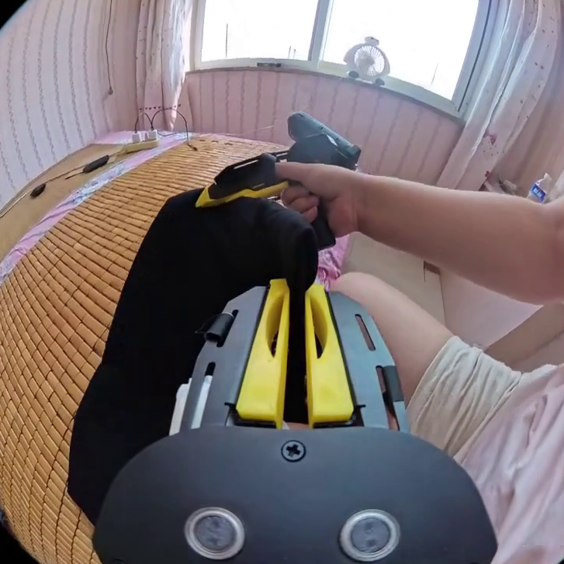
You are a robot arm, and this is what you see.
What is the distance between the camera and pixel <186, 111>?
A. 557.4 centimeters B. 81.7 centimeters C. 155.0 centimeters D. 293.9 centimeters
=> C
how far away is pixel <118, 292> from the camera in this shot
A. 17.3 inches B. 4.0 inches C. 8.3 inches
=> A
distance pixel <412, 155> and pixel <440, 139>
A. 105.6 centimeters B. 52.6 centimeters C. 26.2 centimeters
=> C
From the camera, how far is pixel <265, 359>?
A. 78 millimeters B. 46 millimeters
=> A
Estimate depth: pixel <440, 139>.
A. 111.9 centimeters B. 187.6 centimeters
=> A
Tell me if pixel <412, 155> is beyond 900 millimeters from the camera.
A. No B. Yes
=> B
